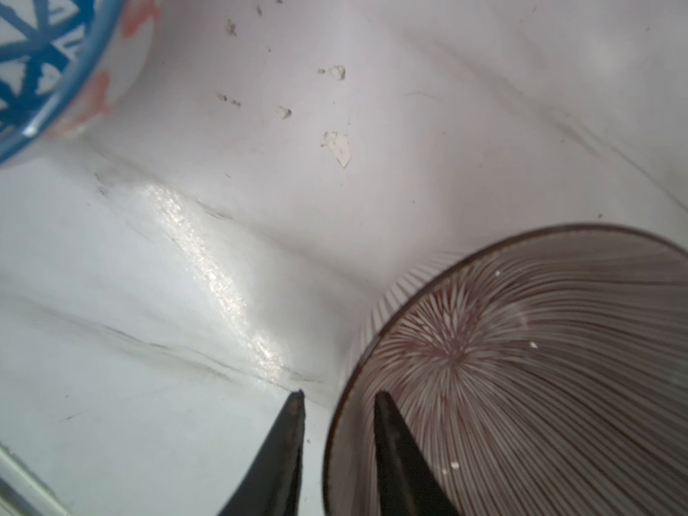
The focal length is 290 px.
**Question:** Estimate depth: the surface at <480, 229>. Roughly is fine.
**Answer:** 12 centimetres

**Question:** Estimate depth: the surface at <291, 86>. Roughly is fine.
**Answer:** 10 centimetres

**Question:** Estimate depth: the surface at <477, 358>. Roughly is fine.
**Answer:** 12 centimetres

